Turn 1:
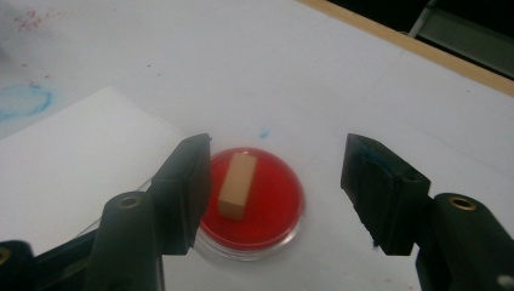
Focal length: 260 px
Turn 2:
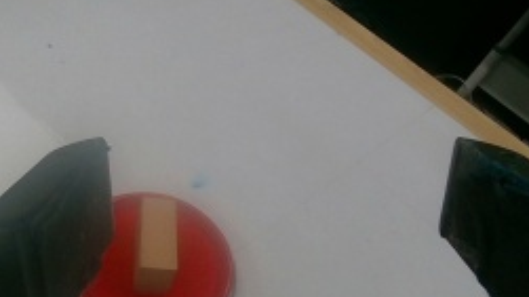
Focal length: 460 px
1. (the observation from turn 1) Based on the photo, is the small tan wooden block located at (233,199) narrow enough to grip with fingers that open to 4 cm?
Yes
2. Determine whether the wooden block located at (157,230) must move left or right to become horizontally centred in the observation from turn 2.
right
